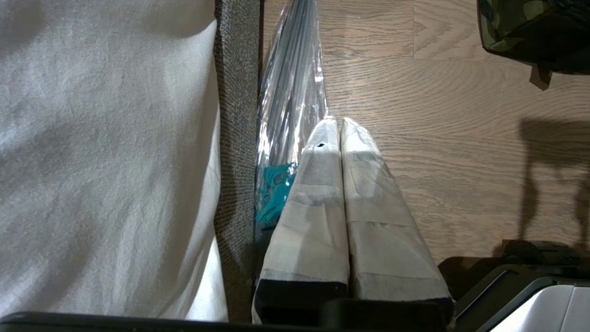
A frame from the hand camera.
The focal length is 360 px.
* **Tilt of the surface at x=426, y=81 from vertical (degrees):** 90 deg
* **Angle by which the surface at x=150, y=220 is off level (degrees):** 81 deg
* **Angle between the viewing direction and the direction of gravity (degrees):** 3 deg
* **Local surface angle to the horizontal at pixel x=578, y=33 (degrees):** 89 deg
